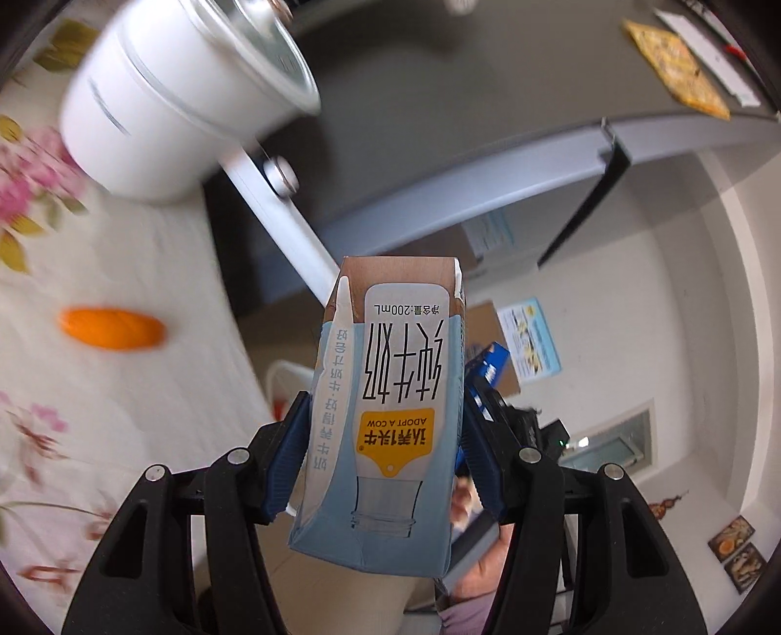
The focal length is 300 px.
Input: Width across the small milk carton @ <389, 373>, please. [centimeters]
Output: 5.2 centimeters
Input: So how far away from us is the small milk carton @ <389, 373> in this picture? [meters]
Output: 0.103 meters
